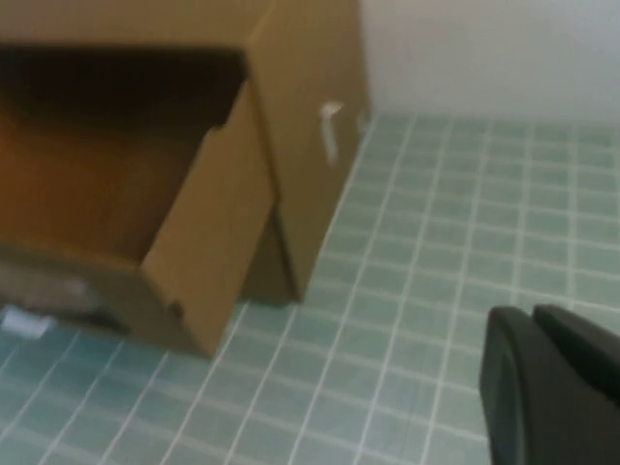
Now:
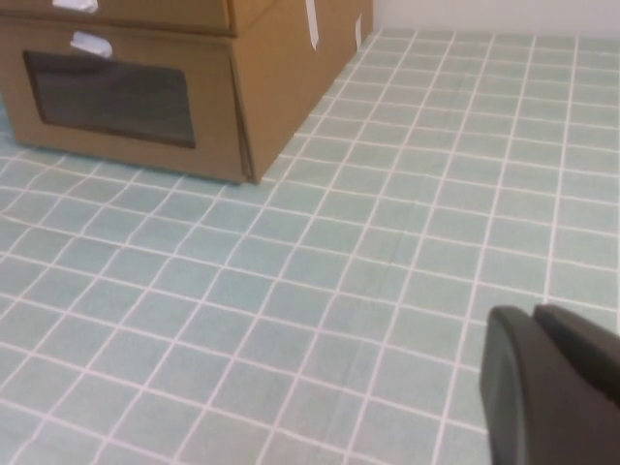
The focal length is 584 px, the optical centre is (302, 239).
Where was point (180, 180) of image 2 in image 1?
hidden
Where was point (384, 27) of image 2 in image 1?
[388, 105]
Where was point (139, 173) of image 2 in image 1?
hidden
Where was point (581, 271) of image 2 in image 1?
hidden
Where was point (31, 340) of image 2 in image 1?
out of view
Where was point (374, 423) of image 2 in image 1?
out of view
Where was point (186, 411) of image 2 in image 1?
out of view
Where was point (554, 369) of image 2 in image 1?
on the gripper
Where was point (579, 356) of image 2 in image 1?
on the gripper
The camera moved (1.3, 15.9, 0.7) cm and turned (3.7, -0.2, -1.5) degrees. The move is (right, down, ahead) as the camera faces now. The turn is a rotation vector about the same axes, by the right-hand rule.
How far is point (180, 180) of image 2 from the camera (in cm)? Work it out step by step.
Match in image 1: hidden, so can't triangulate
Estimated depth ≈ 57.2 cm
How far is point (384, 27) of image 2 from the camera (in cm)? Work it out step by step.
Match in image 1: (388, 105)
Lens distortion: small
Corrected for the turn = (388, 105) rotated by (-3.7, 0.2, 1.5) degrees = (392, 146)
Disparity in y = 146 - 27 = 119 px
Pixels from centre = 146 - 239 = -93 px
Depth = (focal length × move down - pixels from centre × move ahead) / disparity = (584 × 15.9 - (-93) × 0.7) / 119 = (9285.6 - (-65.1)) / 119 = 9350.7 / 119 = 78.6 cm
